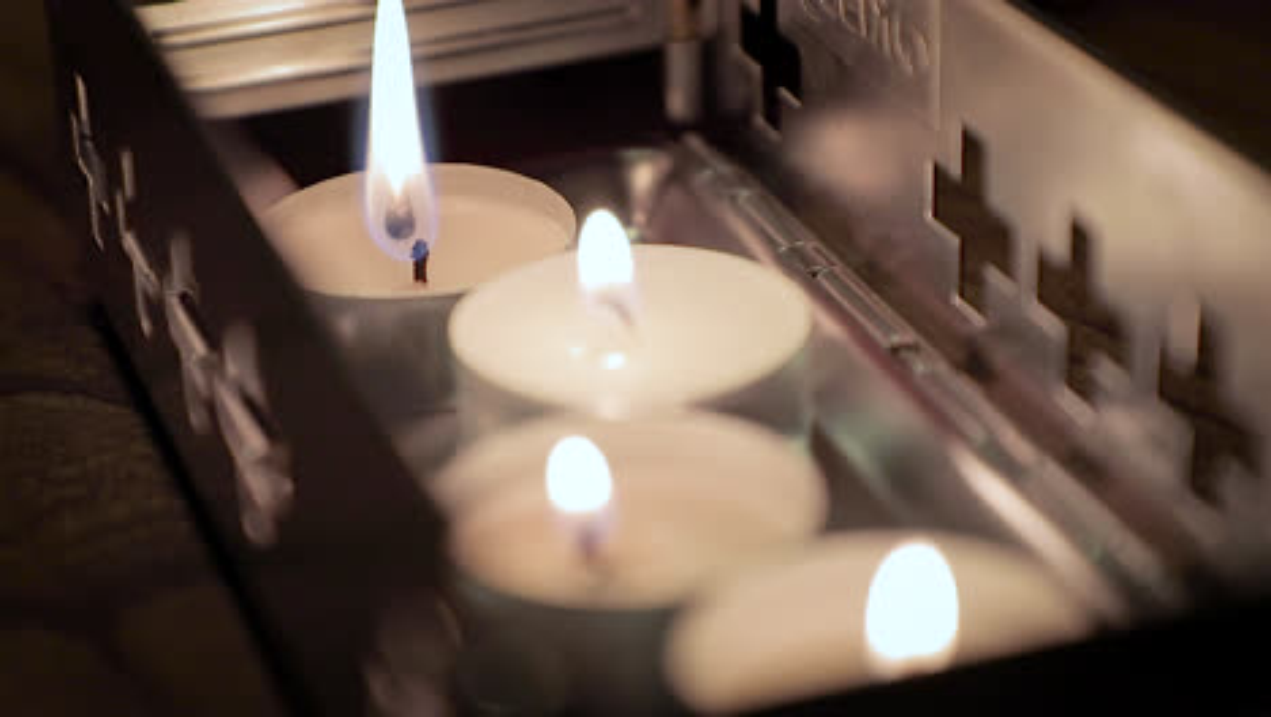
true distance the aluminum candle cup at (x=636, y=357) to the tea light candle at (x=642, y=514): 3.6cm
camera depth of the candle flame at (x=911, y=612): 31.8cm
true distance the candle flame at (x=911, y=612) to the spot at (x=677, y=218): 10.5cm
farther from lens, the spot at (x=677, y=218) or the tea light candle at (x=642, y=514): The spot at (x=677, y=218)
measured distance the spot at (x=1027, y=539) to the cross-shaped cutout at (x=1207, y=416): 3.5cm
